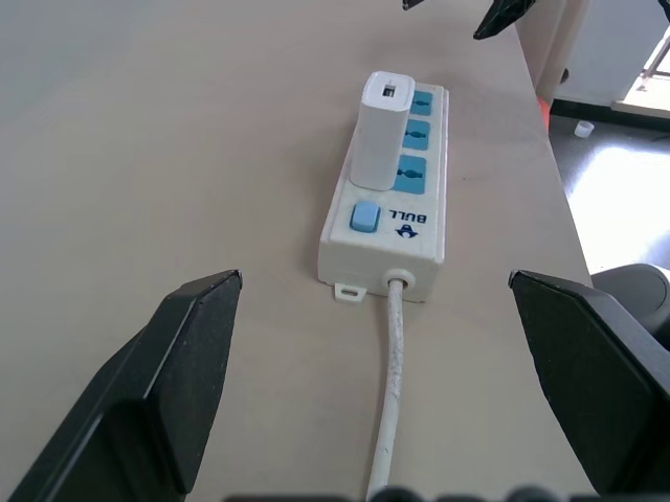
Question: Determine the length of the power strip at (382, 235).
A. 18.3 centimetres
B. 10.7 centimetres
Answer: B

Question: Ignore everything else; how wide is the power strip at (382, 235)?
A. 12.2 centimetres
B. 5.6 centimetres
Answer: B

Question: Please work out how wide the blue switch at (366, 211) is.
Answer: 1.3 centimetres.

Question: What distance is there between the blue switch at (366, 211) and the power strip at (382, 235)?
Answer: 1.5 centimetres.

